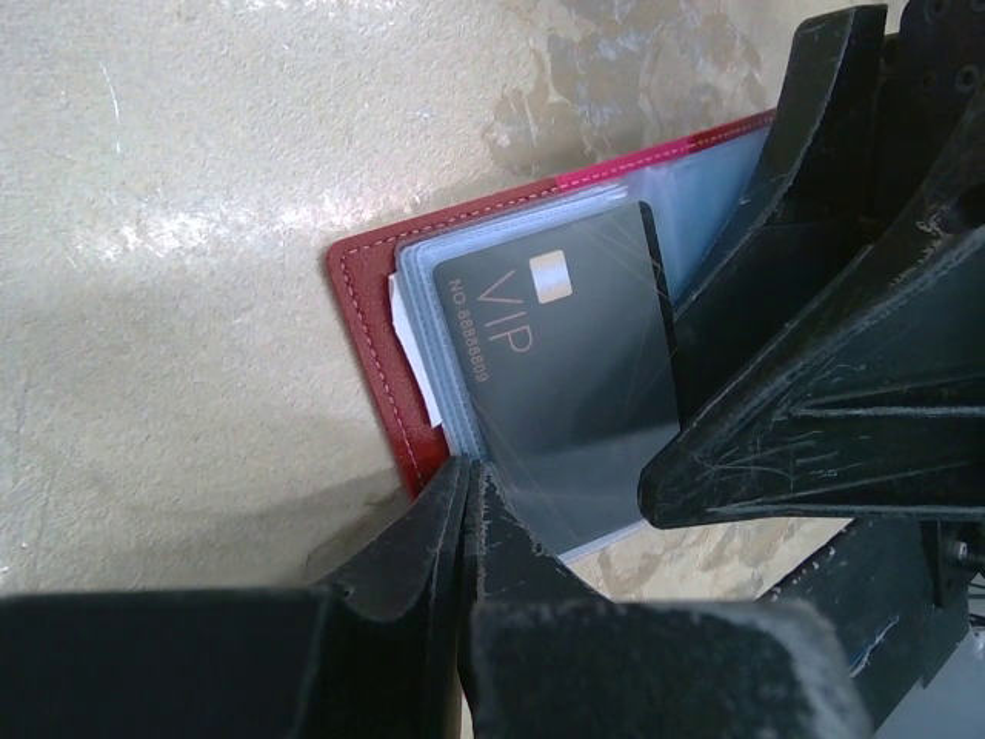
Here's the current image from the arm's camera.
The left/right displacement of the silver-grey VIP card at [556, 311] relative to the tool tip is 2.1 cm to the right.
Counting only the direction the gripper points, the silver-grey VIP card is ahead of the jaw tips by 2.7 cm.
